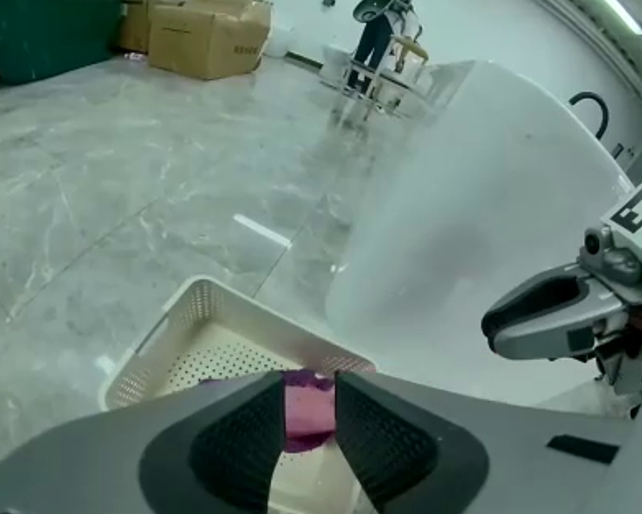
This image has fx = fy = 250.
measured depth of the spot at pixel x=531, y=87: 214 millimetres
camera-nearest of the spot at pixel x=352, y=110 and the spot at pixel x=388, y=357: the spot at pixel x=388, y=357
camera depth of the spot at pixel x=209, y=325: 489 millimetres
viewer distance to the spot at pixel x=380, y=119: 2317 millimetres
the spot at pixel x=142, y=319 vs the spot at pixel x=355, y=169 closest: the spot at pixel x=142, y=319
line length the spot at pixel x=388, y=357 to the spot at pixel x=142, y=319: 560 millimetres
